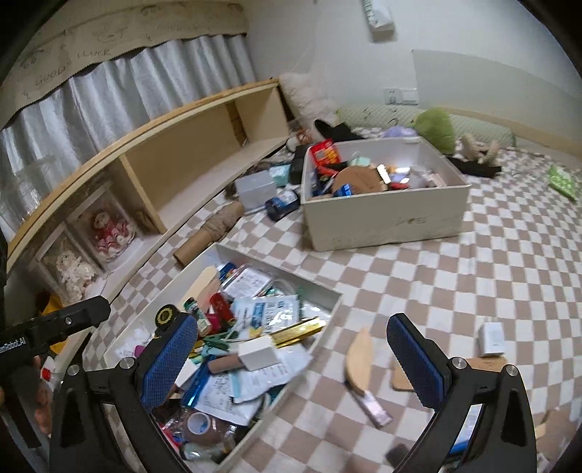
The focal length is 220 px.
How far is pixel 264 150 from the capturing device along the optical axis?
33.17 inches

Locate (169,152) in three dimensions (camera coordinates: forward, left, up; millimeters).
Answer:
(702, 468, 370)

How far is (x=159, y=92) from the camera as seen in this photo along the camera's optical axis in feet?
2.041

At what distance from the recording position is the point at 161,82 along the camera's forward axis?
60.9 cm

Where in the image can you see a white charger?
(492, 340)

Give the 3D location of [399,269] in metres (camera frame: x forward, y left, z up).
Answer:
(0.348, -0.180, -0.031)

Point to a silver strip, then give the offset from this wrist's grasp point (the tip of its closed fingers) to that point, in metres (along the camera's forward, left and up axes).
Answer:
[374, 409], offset (0.065, -0.090, -0.142)

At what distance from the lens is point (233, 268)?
41.2 cm

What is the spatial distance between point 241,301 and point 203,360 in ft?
0.344

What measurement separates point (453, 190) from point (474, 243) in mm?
121

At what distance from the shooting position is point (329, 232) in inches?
15.43

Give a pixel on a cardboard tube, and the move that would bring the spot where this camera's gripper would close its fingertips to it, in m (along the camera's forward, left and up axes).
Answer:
[206,236], offset (0.335, 0.190, 0.067)

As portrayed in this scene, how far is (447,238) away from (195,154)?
0.909 meters

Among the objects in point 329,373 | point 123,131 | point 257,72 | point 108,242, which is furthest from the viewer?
point 257,72

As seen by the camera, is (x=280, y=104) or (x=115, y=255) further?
(x=280, y=104)

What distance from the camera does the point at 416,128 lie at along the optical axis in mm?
625

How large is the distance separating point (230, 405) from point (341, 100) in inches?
50.43

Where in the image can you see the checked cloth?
(491, 277)

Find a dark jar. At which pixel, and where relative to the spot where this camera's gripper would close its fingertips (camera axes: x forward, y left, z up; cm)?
(282, 204), offset (36.5, 2.5, 13.9)

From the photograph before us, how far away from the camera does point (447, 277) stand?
303 millimetres

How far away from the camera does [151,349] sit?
0.235 feet

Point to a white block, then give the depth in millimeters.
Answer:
(259,354), 222 millimeters

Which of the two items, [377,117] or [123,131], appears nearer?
[123,131]
